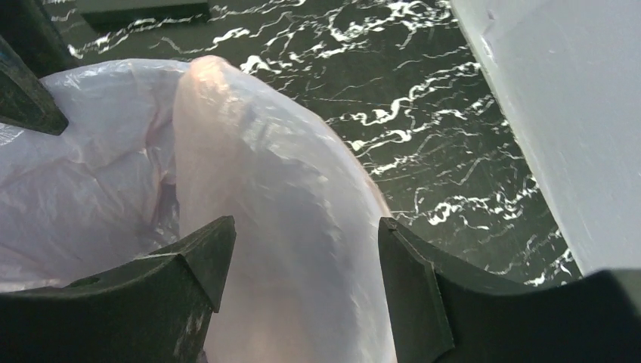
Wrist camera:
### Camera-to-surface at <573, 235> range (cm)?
about 50.9 cm

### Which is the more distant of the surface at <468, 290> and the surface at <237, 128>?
the surface at <237, 128>

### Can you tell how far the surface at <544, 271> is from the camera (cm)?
about 50.4 cm

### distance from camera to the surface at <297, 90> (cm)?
about 47.3 cm

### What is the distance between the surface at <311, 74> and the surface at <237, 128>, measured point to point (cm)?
about 34.0 cm

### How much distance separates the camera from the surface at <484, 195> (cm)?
about 50.4 cm

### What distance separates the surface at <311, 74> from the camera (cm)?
about 48.0 cm

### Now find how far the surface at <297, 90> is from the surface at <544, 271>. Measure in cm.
about 46.8 cm

